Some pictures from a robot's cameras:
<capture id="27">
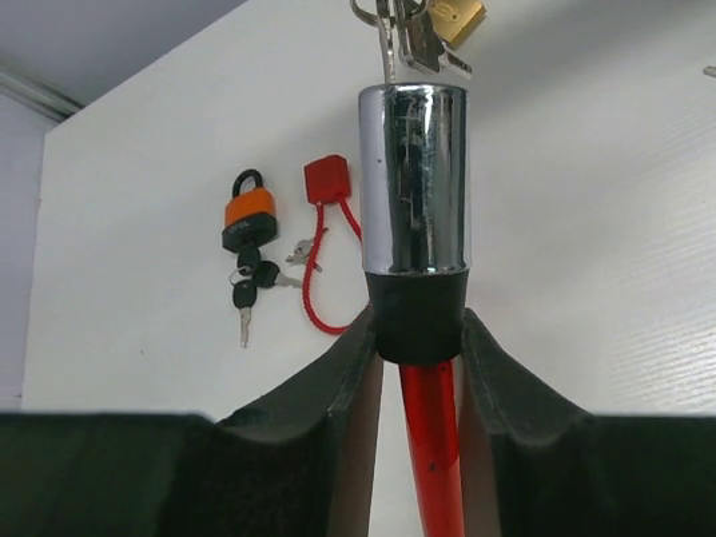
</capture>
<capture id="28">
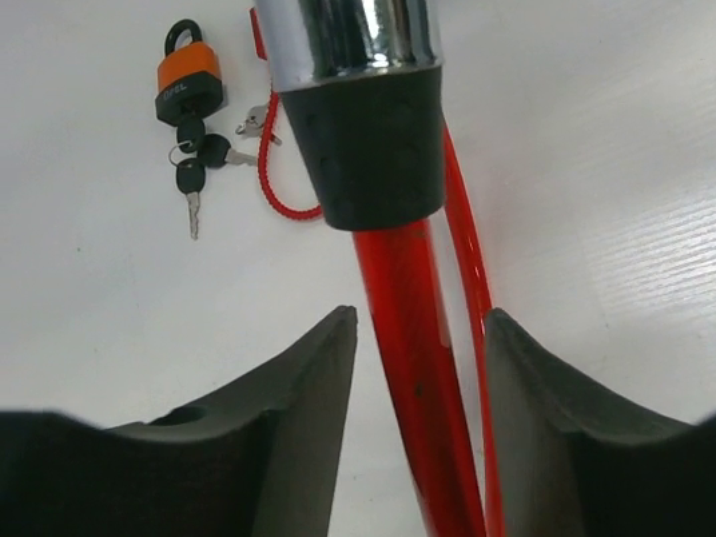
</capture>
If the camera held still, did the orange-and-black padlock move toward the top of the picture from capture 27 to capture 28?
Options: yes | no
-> yes
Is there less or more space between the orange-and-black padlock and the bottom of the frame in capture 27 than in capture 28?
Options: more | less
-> less
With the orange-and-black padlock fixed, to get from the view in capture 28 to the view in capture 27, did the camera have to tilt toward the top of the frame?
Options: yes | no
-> yes
